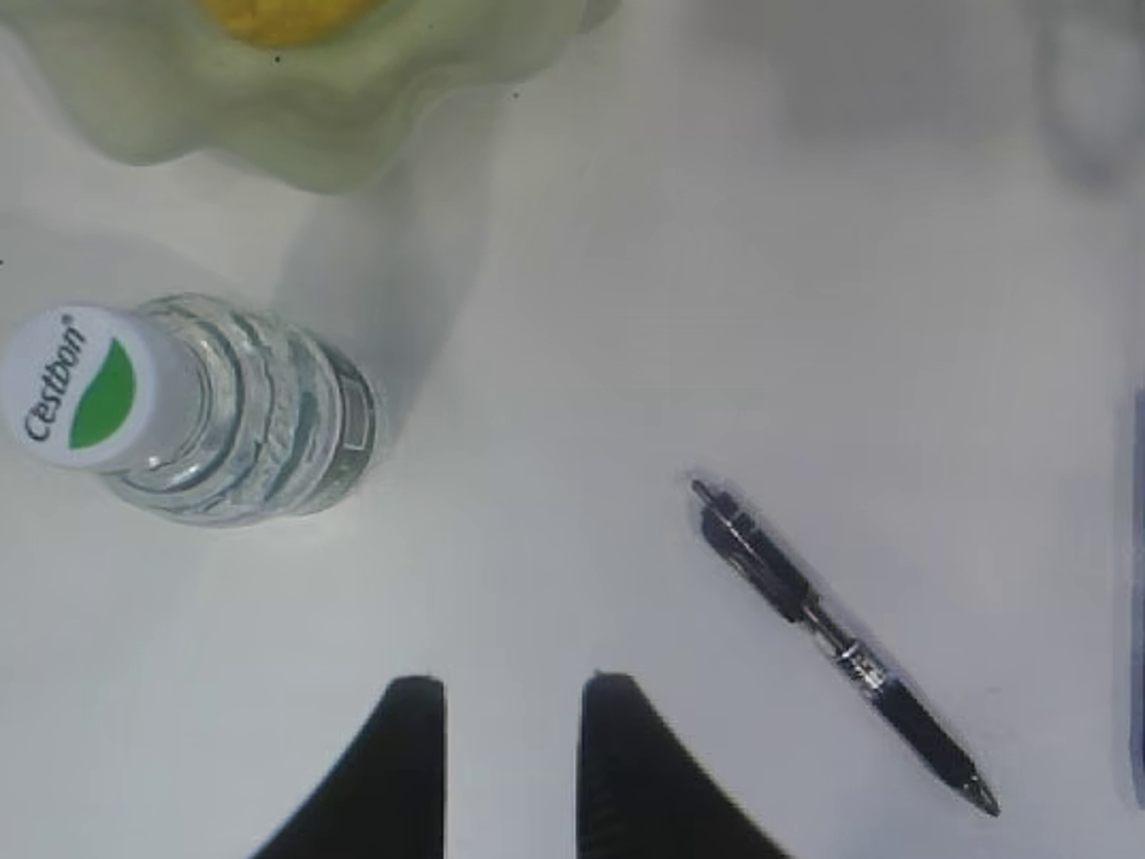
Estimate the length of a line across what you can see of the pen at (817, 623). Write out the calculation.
True size ≈ 14.5 cm
Edge pixels: (695, 492), (996, 816)
Size in the image = √((996 − 695)² + (816 − 492)²) = 442 px
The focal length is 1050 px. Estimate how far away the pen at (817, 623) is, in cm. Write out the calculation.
Depth = focal length × true size / size in the image = 1050 × 14.5 / 442 = 34.4 cm
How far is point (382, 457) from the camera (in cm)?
37.2
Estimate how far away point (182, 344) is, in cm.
21.0
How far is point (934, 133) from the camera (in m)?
0.356
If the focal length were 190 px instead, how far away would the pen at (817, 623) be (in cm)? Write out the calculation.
Depth = focal length × true size / size in the image = 190 × 14.5 / 442 = 6.2 cm
